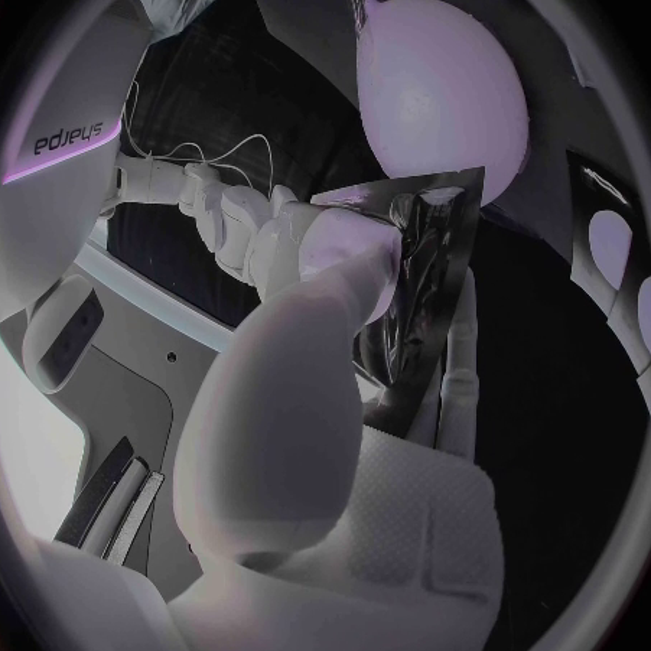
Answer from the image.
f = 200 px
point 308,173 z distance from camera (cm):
109
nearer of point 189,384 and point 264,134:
point 264,134
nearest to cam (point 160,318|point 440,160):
point 440,160
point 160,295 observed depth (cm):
140
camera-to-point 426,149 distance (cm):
11
